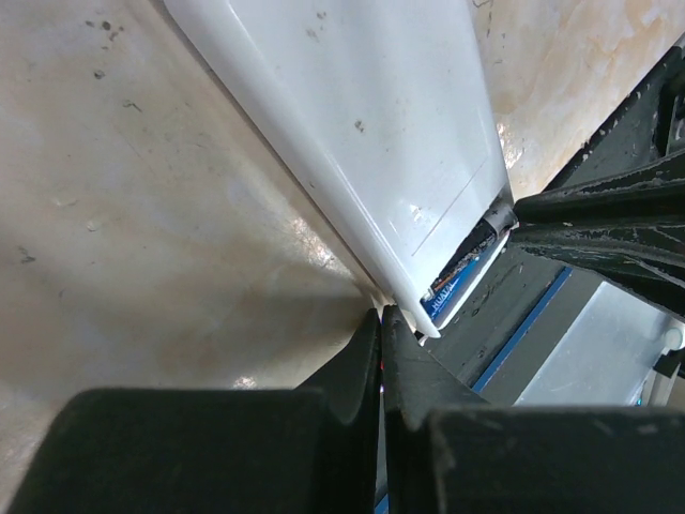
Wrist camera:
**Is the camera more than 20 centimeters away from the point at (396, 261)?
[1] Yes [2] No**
[2] No

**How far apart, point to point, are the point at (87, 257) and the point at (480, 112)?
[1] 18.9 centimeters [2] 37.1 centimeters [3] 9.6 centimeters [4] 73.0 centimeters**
[3] 9.6 centimeters

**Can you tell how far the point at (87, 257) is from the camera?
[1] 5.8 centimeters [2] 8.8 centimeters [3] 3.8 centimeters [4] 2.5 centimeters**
[2] 8.8 centimeters

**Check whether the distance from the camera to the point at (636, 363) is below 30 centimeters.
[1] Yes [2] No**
[2] No

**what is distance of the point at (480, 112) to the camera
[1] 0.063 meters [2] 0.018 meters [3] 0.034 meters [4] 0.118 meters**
[4] 0.118 meters

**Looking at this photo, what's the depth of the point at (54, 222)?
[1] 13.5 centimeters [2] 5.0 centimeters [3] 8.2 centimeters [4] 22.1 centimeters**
[3] 8.2 centimeters

